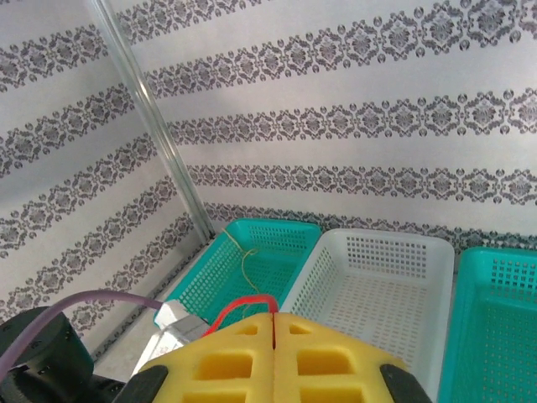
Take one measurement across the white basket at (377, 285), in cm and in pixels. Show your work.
Real size ≈ 29.1 cm
Opposite edges: (314, 247), (446, 325)
Apparent size = √((446 − 314)² + (325 − 247)²) = 153 px
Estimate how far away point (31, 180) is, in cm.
67.7
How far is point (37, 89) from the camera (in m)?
0.670
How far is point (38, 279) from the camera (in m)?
0.704
